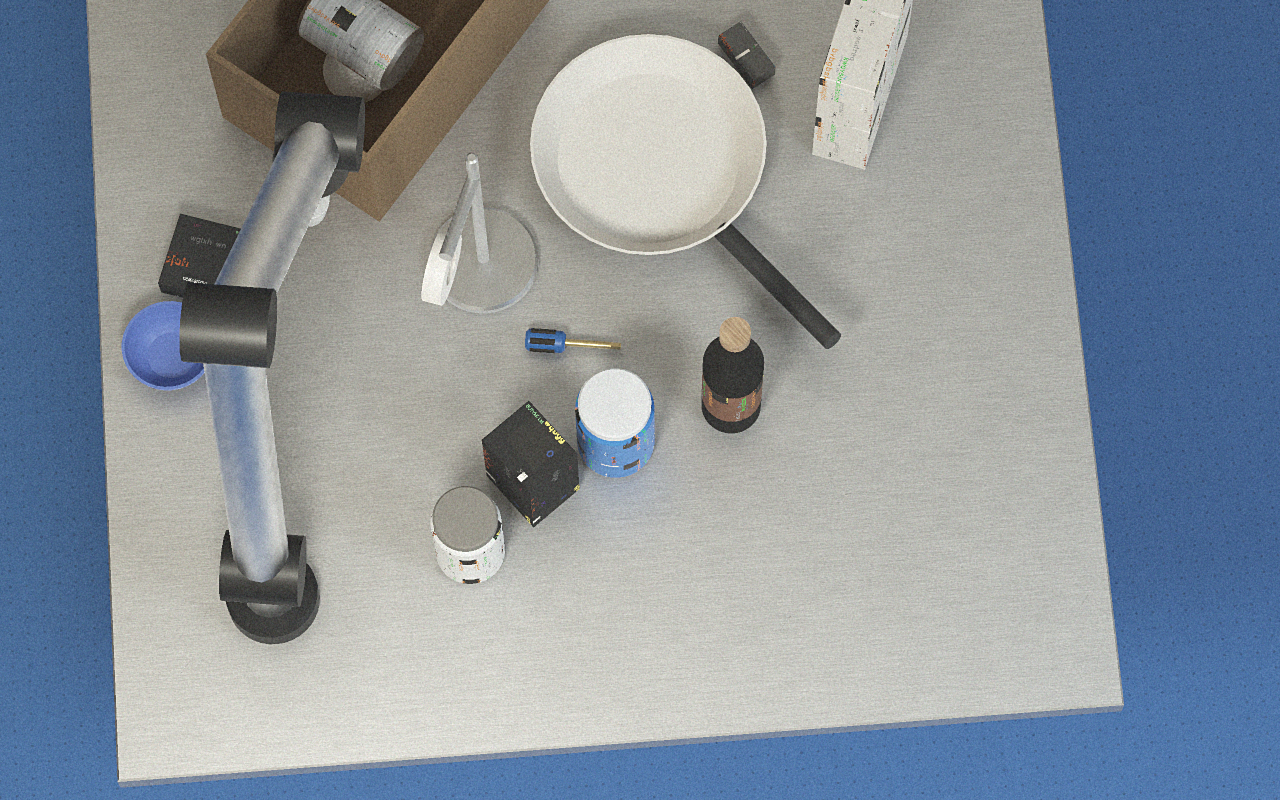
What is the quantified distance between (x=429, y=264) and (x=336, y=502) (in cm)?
30.6

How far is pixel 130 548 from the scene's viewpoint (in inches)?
163.46

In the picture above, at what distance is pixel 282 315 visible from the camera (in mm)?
4226

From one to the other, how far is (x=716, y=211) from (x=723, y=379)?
0.894 ft

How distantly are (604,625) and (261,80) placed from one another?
26.76 inches

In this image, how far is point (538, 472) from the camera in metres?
4.045

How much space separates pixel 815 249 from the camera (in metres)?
4.245

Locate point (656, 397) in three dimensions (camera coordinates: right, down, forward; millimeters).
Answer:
(17, -3, 4198)

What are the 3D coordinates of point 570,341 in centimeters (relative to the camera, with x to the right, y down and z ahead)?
(-7.0, -5.9, 420.0)

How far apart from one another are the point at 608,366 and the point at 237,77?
47.1 cm

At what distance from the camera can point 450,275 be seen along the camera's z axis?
159.21 inches

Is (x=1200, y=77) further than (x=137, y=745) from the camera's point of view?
Yes

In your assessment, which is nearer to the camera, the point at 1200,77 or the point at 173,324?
the point at 173,324

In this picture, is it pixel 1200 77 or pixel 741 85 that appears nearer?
pixel 741 85

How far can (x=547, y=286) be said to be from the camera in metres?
4.234

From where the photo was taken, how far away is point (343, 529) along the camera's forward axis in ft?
13.639

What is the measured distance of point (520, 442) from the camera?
405.4 cm
